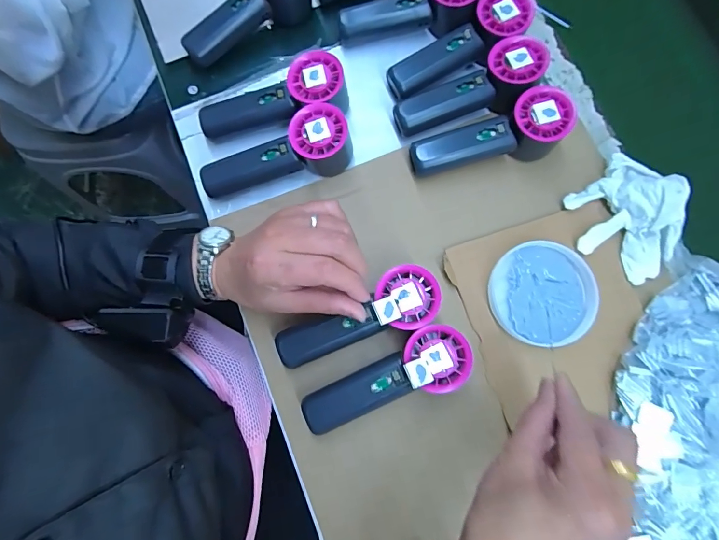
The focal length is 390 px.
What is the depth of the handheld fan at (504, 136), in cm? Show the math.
Endpoints: (418, 177), (574, 105)
Actual size ≈ 17.5 cm
Size in the image = √((574 - 418)² + (177 - 105)²) = 172 px
Depth = focal length · actual size / size in the image = 390 · 17.5 / 172 = 39.7 cm
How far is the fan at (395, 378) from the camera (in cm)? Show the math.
Endpoints: (301, 405), (471, 348)
Actual size ≈ 16.2 cm
Size in the image = √((471 - 301)² + (405 - 348)²) = 179 px
Depth = focal length · actual size / size in the image = 390 · 16.2 / 179 = 35.3 cm
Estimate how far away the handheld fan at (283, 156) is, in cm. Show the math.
Endpoints: (200, 170), (351, 141)
Actual size ≈ 15.7 cm
Size in the image = √((351 - 200)² + (170 - 141)²) = 154 px
Depth = focal length · actual size / size in the image = 390 · 15.7 / 154 = 39.8 cm
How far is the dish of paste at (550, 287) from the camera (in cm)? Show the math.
Endpoints: (487, 294), (599, 294)
Actual size ≈ 11.1 cm
Size in the image = 599 - 487 = 112 px
Depth = focal length · actual size / size in the image = 390 · 11.1 / 112 = 38.7 cm
